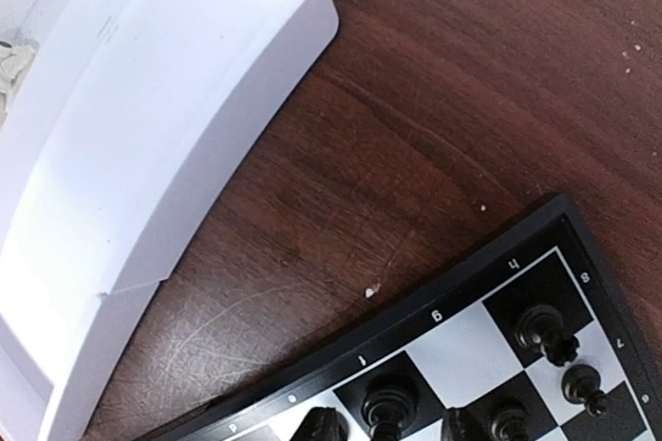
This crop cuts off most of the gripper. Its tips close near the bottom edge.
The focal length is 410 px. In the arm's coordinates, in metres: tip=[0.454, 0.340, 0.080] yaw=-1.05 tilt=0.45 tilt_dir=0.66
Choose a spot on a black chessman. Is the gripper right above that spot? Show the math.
Black chessman: pixel (561, 344)
Going straight down, the gripper lands at: (397, 365)
Error right in the image: about 0.050 m
Error up in the image: about 0.014 m
Image right, in the arm's axes = (cos(yaw), sin(yaw)) = (cos(-1.05), sin(-1.05)) = (0.498, -0.867)
Image up, in the arm's axes = (-sin(yaw), cos(yaw)) = (0.867, 0.498)
Move = error right * image right + error up * image up = 0.050 * (0.498, -0.867) + 0.014 * (0.867, 0.498) = (0.037, -0.036) m
Target = tip + move = (0.454, 0.340) + (0.037, -0.036) = (0.491, 0.304) m
Distance to move = sqrt(0.037^2 + (-0.036)^2) = 0.052 m
Lined up (within 0.02 m)? 0.052 >= 0.02, so no
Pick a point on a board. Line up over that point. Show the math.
Board: pixel (447, 338)
Going straight down, the gripper lands at: (397, 365)
Error right in the image: about 0.018 m
Error up in the image: about 0.010 m
Image right, in the arm's axes = (cos(yaw), sin(yaw)) = (cos(-1.05), sin(-1.05)) = (0.498, -0.867)
Image up, in the arm's axes = (-sin(yaw), cos(yaw)) = (0.867, 0.498)
Move = error right * image right + error up * image up = 0.018 * (0.498, -0.867) + 0.010 * (0.867, 0.498) = (0.018, -0.011) m
Target = tip + move = (0.454, 0.340) + (0.018, -0.011) = (0.472, 0.329) m
Distance to move = sqrt(0.018^2 + (-0.011)^2) = 0.021 m
Lined up before the move (within 0.02 m)? 0.021 >= 0.02, so no
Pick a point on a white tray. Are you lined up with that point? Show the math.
White tray: pixel (177, 28)
Going straight down, the gripper lands at: (397, 365)
Error right in the image: about -0.094 m
Error up in the image: about 0.138 m
Image right, in the arm's axes = (cos(yaw), sin(yaw)) = (cos(-1.05), sin(-1.05)) = (0.498, -0.867)
Image up, in the arm's axes = (-sin(yaw), cos(yaw)) = (0.867, 0.498)
Move = error right * image right + error up * image up = -0.094 * (0.498, -0.867) + 0.138 * (0.867, 0.498) = (0.073, 0.150) m
Target = tip + move = (0.454, 0.340) + (0.073, 0.150) = (0.527, 0.490) m
Distance to move = sqrt(0.073^2 + 0.150^2) = 0.167 m
Lined up (within 0.02 m)? 0.167 >= 0.02, so no
